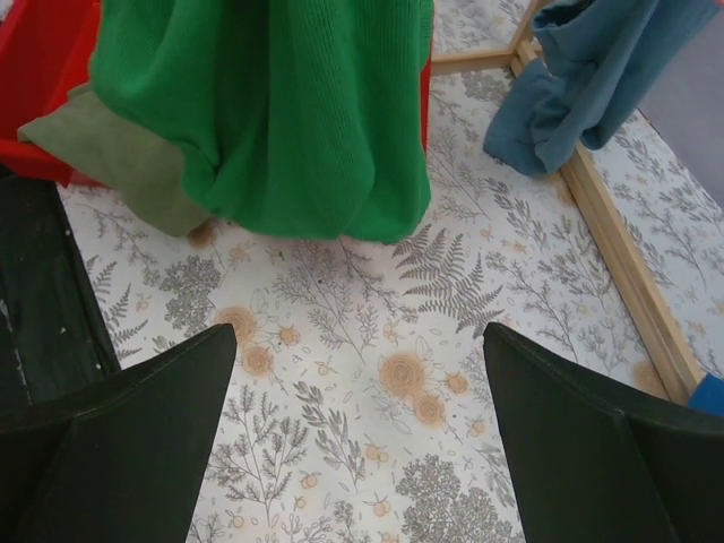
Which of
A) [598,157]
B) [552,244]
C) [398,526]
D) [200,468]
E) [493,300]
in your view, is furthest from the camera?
[598,157]

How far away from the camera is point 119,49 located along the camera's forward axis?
0.181m

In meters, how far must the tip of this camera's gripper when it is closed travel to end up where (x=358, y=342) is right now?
0.298

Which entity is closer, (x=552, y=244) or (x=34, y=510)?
(x=34, y=510)

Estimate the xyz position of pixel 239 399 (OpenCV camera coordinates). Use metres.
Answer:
(-0.115, 0.115, 0.413)

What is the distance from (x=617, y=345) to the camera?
47.3cm

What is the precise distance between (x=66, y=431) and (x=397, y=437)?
0.382 m

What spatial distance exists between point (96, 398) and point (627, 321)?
52.7cm

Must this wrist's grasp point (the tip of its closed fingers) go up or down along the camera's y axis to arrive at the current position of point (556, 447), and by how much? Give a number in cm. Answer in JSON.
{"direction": "down", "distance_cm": 1.7}

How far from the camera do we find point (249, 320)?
44.0 centimetres

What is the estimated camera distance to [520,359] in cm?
11.4

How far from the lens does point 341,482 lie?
398mm

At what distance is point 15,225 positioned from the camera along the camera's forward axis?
44.7 cm

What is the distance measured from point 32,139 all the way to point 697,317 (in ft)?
2.293

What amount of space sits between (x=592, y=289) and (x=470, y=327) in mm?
153

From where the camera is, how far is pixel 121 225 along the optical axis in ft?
1.503

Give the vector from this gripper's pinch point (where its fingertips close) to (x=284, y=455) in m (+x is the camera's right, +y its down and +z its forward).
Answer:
(-0.069, 0.143, 0.252)

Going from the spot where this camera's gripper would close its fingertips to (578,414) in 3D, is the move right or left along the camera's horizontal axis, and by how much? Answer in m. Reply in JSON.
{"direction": "right", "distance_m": 0.042}

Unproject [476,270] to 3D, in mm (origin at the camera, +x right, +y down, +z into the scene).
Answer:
(125, -6, 486)

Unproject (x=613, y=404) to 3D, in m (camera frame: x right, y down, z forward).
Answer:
(0.045, 0.023, 0.079)

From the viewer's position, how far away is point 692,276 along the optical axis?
0.515 m

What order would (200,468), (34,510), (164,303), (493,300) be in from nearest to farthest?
(34,510), (200,468), (164,303), (493,300)

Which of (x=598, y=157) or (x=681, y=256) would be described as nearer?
(x=681, y=256)

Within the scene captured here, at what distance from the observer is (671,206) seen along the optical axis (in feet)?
1.794

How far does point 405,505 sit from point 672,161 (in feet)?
1.770

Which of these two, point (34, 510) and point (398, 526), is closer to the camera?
point (34, 510)

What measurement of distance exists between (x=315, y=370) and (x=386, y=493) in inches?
5.07
